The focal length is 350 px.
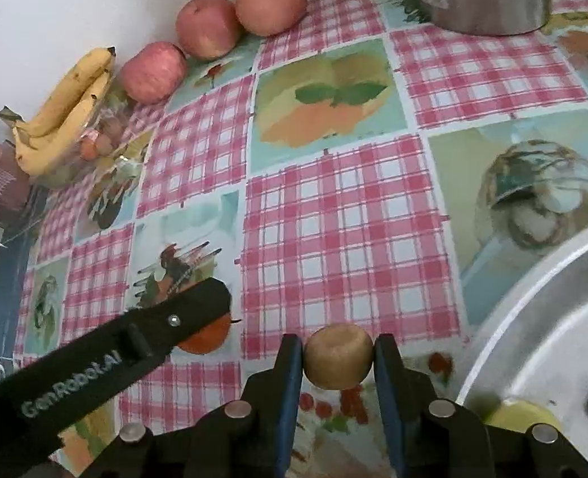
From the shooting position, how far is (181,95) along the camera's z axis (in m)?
0.352

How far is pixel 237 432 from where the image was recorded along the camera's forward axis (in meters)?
0.072

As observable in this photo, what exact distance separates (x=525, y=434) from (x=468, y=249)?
0.111m

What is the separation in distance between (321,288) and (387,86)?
0.486 ft

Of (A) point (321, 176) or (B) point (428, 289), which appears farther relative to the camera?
(A) point (321, 176)

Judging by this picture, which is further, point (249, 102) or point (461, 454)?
point (249, 102)

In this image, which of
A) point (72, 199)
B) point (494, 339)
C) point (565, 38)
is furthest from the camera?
point (72, 199)

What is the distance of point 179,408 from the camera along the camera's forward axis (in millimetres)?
199

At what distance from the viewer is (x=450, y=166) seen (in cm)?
17.9

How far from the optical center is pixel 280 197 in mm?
225

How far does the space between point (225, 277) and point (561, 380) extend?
20.1 centimetres

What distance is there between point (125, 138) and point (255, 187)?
0.250 m

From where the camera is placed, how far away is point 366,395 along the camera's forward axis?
0.154 m

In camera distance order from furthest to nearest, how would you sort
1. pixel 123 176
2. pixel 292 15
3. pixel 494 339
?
pixel 123 176, pixel 292 15, pixel 494 339

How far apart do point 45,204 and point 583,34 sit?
694 mm

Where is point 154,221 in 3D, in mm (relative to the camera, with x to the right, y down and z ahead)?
(-119, -15, 278)

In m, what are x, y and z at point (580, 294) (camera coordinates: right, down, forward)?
(0.127, 0.024, 0.113)

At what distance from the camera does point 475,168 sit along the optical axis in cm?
17.1

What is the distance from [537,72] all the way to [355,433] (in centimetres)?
25.2

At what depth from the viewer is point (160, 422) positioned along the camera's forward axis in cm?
20.2

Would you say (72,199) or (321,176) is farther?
(72,199)

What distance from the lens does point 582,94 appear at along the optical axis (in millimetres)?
152

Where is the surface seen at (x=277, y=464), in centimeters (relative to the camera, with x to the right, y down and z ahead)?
(-0.5, 5.0, 6.5)
